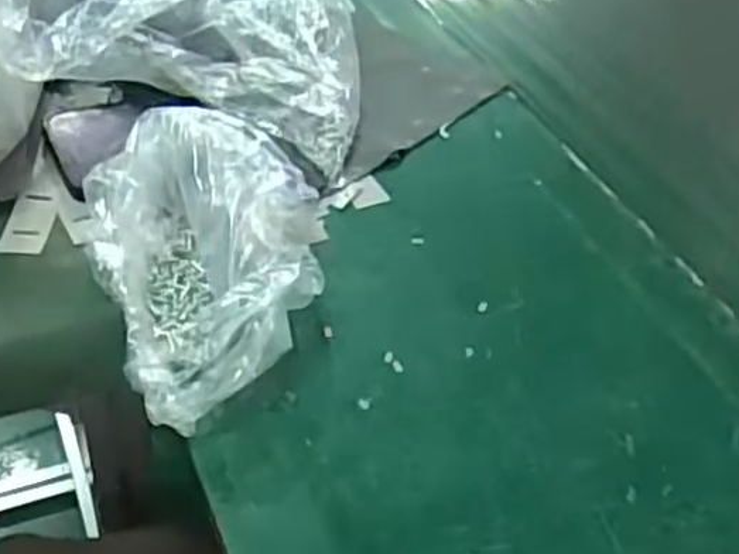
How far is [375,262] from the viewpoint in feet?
1.665

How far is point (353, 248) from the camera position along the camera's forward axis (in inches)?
20.20

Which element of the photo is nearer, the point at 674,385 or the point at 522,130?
the point at 674,385

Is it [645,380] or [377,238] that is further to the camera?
[377,238]

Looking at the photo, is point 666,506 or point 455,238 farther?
point 455,238

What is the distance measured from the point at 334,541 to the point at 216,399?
0.079 m

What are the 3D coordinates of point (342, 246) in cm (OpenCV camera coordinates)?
(-1.7, -1.7, 51.3)

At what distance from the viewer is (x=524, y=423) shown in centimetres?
44.0

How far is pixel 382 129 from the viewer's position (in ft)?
1.910

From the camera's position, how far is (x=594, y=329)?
1.587 ft

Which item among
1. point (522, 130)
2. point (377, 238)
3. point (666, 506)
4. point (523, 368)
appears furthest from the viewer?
point (522, 130)

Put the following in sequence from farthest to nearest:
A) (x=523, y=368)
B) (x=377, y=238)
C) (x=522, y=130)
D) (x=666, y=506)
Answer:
(x=522, y=130), (x=377, y=238), (x=523, y=368), (x=666, y=506)

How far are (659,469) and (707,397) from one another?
0.158 feet

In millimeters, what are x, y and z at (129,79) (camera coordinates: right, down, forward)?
(-145, -119, 534)

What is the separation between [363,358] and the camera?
1.501ft

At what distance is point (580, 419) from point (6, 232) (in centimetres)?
30.3

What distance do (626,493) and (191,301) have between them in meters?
0.216

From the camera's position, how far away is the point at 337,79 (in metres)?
0.594

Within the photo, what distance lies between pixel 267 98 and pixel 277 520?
266 millimetres

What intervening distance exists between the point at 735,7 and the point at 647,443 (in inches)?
44.79

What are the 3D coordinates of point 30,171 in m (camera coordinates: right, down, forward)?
(-0.197, -0.061, 0.506)

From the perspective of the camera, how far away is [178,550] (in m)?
0.562

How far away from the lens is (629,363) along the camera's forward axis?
0.468 metres
